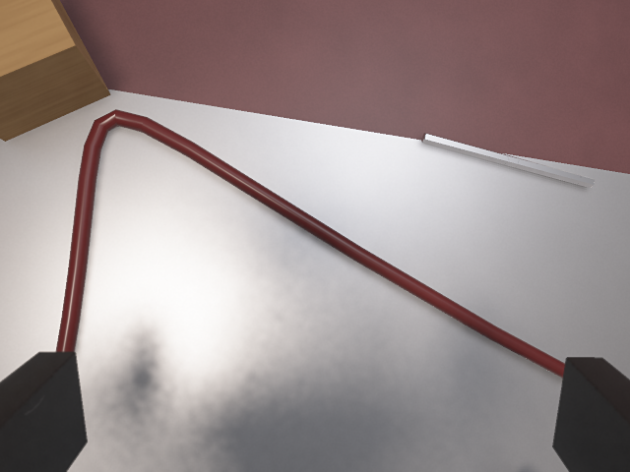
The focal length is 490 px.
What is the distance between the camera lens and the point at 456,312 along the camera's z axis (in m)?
0.189

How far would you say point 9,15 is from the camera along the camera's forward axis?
0.142m

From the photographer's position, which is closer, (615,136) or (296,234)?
(296,234)

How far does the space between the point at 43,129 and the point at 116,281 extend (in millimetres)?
61

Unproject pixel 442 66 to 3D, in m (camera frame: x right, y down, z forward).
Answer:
(0.053, -0.071, 0.206)

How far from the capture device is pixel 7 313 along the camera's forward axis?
172mm

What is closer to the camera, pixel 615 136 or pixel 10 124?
pixel 10 124

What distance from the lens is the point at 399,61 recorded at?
0.666ft

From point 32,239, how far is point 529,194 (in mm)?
191

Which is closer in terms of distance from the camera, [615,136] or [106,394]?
[106,394]

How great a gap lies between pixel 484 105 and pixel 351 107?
0.057 metres

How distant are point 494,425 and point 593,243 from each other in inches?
3.40

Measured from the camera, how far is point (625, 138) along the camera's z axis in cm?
21.6

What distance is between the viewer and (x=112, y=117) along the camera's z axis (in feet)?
0.580

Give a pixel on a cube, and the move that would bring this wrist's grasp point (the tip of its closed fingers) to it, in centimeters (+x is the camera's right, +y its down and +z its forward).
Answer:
(2,61), offset (-8.9, -8.6, 3.0)

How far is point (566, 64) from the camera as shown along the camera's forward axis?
0.703ft

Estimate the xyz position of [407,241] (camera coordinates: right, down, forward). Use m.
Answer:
(0.037, 0.002, 0.195)

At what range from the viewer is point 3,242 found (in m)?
0.174
